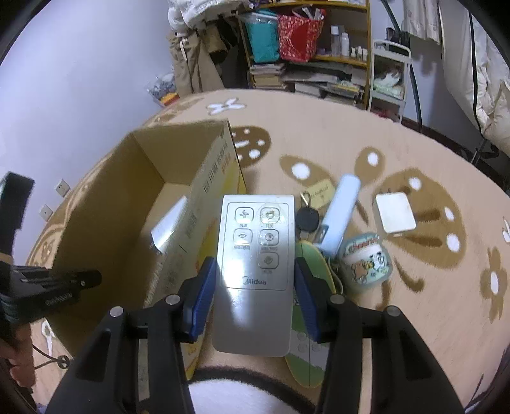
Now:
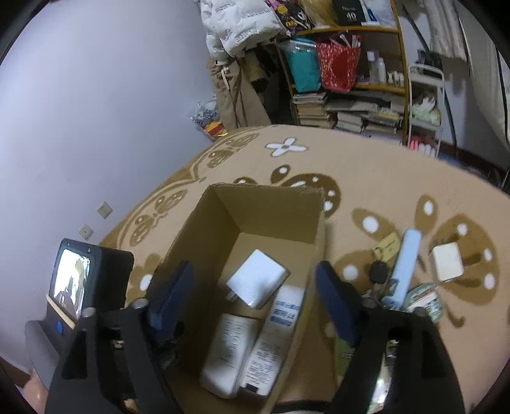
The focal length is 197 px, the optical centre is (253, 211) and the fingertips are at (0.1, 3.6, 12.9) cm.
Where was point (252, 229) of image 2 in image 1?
[176, 177]
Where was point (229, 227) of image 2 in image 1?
[152, 177]
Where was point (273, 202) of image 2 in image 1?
[185, 141]
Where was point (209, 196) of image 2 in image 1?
[128, 142]
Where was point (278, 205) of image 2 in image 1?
[188, 145]
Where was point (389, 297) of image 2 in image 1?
[318, 245]
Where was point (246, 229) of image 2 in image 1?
[170, 179]
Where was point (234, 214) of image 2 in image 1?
[155, 161]
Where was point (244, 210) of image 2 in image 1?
[164, 155]
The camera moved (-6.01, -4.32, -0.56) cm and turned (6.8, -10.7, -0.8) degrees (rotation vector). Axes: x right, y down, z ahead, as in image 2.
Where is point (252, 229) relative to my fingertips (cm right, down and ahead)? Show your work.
Same point in image 1: (176, 177)
Lens distortion: too large to triangulate
Depth ≈ 29.5 cm
Right of the camera = (x - centre x) · depth / focal length = (252 - 253) · 29.5 / 197 = -0.1 cm
Down from the camera = (y - centre y) · depth / focal length = (229 - 211) · 29.5 / 197 = 2.7 cm
Offset = (right, down, depth) - fingertips = (-0.1, 2.7, 29.5) - (0.1, 3.6, 12.9) = (-0.2, -0.9, 16.6) cm
If I closed now, would that point be between the fingertips? no
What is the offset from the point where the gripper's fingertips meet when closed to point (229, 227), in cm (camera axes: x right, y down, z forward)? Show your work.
Same point in image 1: (152, 177)
Lens distortion: too large to triangulate
Depth ≈ 29.0 cm
Right of the camera = (x - centre x) · depth / focal length = (229 - 253) · 29.0 / 197 = -3.5 cm
Down from the camera = (y - centre y) · depth / focal length = (227 - 211) · 29.0 / 197 = 2.4 cm
Offset = (right, down, depth) - fingertips = (-3.5, 2.4, 29.0) - (0.1, 3.6, 12.9) = (-3.6, -1.2, 16.1) cm
If I closed now, would that point be between the fingertips? no
